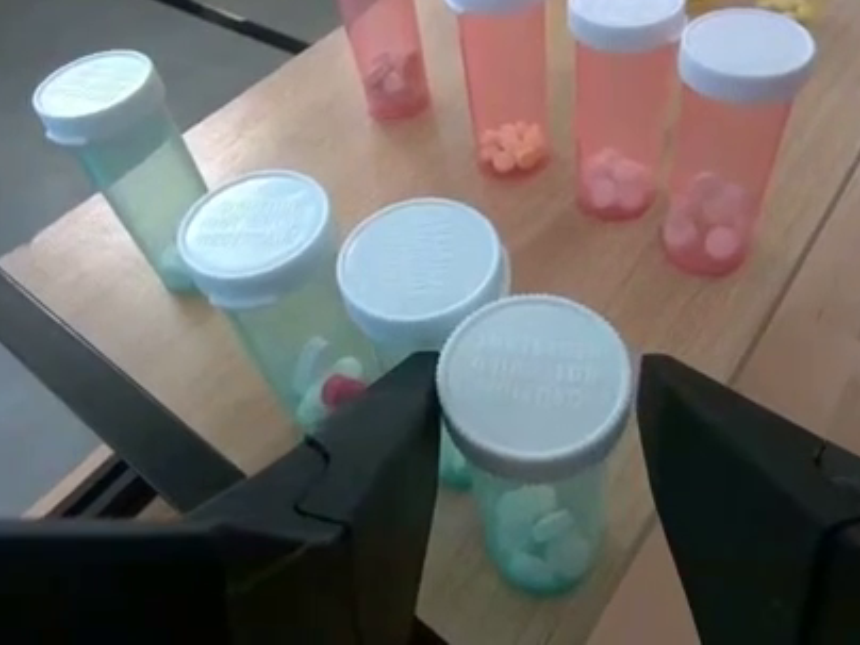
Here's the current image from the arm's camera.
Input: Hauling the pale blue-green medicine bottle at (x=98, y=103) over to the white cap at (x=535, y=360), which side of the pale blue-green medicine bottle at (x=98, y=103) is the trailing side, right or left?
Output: left
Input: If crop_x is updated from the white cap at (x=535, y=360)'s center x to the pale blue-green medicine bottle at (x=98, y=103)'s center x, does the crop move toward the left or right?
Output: left
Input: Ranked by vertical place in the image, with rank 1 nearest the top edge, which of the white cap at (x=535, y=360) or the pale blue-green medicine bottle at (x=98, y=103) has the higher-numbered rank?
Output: the white cap
